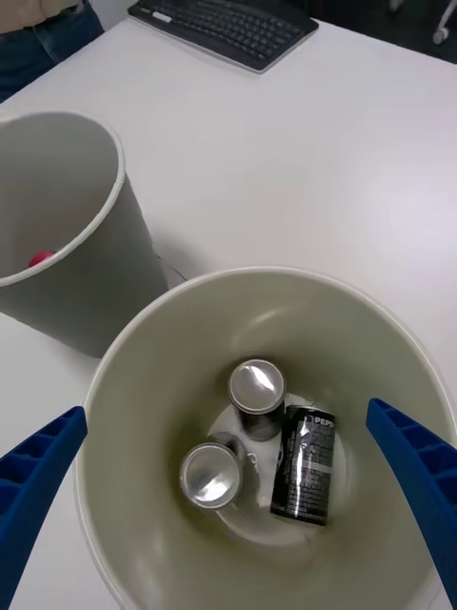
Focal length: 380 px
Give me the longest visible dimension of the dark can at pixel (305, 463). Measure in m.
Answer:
0.099m
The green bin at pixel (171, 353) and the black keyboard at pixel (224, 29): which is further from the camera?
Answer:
the black keyboard
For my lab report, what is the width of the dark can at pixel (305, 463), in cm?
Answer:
5.0cm
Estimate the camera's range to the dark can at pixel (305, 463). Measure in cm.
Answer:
34.6cm
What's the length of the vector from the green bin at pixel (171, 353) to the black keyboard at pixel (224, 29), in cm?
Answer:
75.7cm
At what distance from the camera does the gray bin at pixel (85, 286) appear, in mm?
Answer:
324mm
